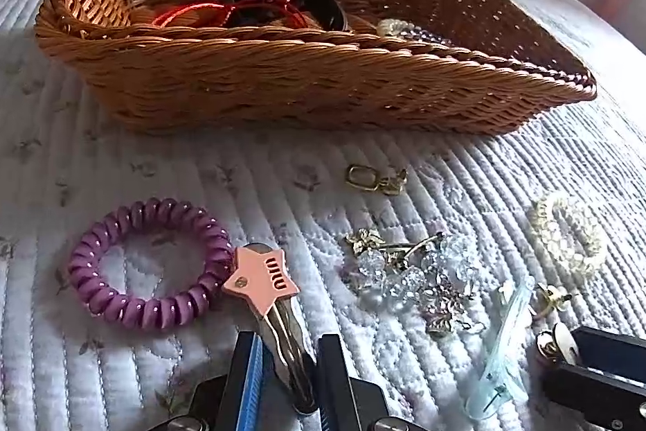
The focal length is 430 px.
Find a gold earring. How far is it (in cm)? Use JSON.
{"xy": [374, 179], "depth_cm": 18.6}
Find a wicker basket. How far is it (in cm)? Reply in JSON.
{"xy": [302, 65], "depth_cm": 14.2}
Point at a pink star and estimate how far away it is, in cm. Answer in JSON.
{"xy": [264, 281], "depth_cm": 13.2}
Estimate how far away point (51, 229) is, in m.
0.138
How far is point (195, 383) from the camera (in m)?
0.117
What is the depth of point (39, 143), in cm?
16.3
